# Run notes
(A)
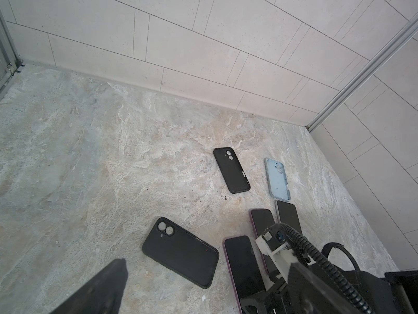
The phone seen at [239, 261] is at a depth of 37.2cm.
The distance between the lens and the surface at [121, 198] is 36.5cm.
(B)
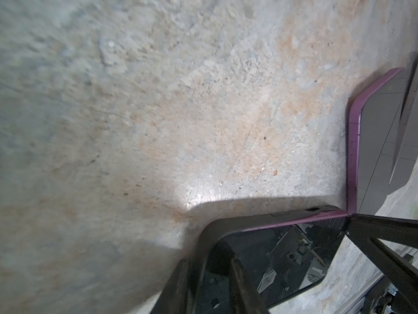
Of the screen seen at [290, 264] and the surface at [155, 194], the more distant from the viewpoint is the screen seen at [290, 264].
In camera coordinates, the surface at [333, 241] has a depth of 14.4cm.
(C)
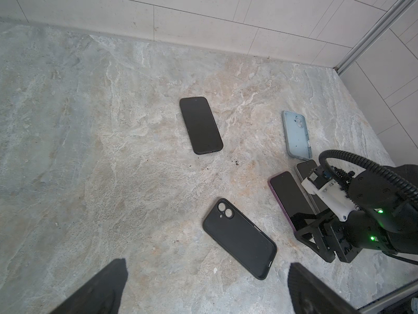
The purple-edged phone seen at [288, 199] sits 40.5cm from the camera.
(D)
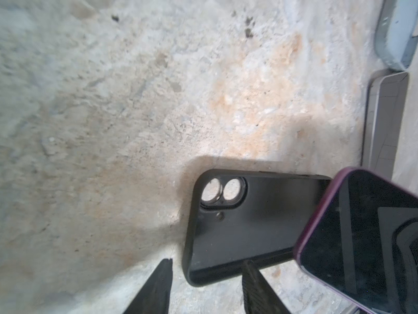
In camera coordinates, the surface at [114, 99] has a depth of 8.4cm.
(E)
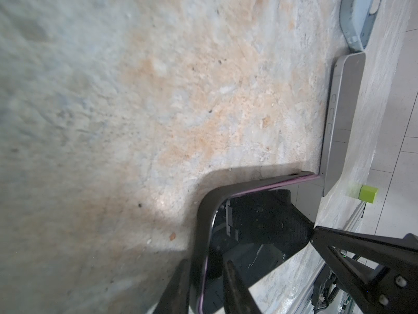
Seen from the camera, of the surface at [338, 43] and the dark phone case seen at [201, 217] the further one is the surface at [338, 43].
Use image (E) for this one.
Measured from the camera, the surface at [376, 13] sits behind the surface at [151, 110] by 13.2cm.
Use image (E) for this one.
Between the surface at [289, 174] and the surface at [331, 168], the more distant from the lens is the surface at [331, 168].
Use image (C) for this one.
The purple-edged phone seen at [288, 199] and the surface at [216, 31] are 52.4cm apart.
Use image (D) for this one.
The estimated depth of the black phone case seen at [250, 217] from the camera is 12.9cm.
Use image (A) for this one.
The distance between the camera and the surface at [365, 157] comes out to 73.9cm.
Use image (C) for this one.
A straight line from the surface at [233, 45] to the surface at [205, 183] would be 49.7cm long.
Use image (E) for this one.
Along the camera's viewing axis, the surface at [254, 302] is 6.1cm out.
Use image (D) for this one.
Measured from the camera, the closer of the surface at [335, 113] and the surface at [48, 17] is the surface at [48, 17].
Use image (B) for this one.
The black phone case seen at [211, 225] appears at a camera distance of 9.3cm.
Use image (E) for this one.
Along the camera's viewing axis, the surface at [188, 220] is 8.9cm out.
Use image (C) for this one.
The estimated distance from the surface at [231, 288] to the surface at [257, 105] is 44.2cm.
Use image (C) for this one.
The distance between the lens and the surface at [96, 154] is 33.7cm.
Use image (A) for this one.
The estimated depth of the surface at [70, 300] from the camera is 6.1cm.
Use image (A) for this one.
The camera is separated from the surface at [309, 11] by 57.7cm.
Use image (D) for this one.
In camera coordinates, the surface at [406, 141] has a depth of 26.9cm.
